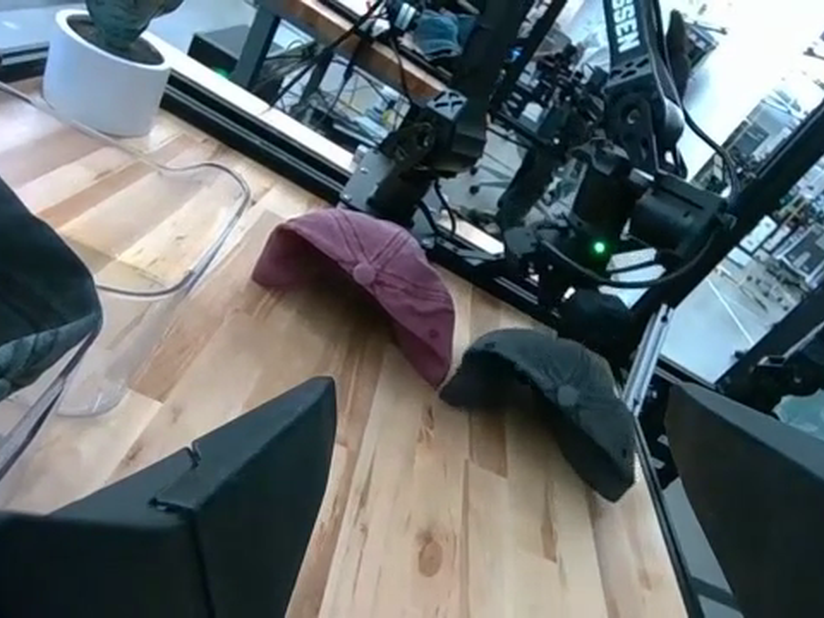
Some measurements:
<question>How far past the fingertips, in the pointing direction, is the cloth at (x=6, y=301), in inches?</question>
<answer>about 4.8 in</answer>
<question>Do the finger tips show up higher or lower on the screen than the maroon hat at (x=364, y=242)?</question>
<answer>lower</answer>
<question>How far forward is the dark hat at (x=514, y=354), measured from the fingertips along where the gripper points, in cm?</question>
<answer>about 34.6 cm</answer>
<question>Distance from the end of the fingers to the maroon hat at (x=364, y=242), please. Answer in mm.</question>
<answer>about 363 mm</answer>
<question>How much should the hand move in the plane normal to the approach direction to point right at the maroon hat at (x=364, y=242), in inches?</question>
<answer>3.7 in to the left; 1.8 in down</answer>
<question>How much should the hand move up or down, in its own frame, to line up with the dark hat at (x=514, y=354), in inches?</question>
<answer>5.6 in down</answer>
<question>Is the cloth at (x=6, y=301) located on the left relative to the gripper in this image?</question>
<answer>yes</answer>
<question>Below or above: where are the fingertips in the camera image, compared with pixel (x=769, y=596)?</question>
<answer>above</answer>
